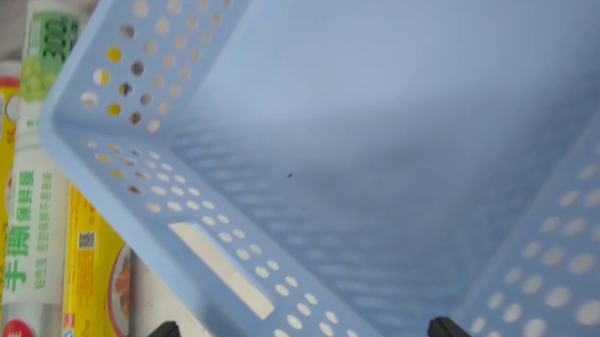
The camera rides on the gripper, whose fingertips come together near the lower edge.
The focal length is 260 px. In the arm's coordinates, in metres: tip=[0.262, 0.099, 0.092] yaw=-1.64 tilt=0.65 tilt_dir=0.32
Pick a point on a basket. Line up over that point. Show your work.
Basket: at (371, 145)
Going straight down, the gripper lands at: (338, 284)
Gap right in the image ~ 0.023 m
Gap up in the image ~ 0.085 m
Image right, in the arm's axes = (cos(yaw), sin(yaw)) = (cos(-1.64), sin(-1.64)) = (-0.069, -0.998)
Image up, in the arm's axes = (-sin(yaw), cos(yaw)) = (0.998, -0.069)
Move = gap right * image right + gap up * image up = 0.023 * (-0.069, -0.998) + 0.085 * (0.998, -0.069) = (0.083, -0.029) m
Goal = tip + move = (0.262, 0.099) + (0.083, -0.029) = (0.345, 0.070) m
Distance to move = sqrt(0.083**2 + (-0.029)**2) = 0.088 m
Already lined up (within 0.02 m)? 0.088 >= 0.02, so no
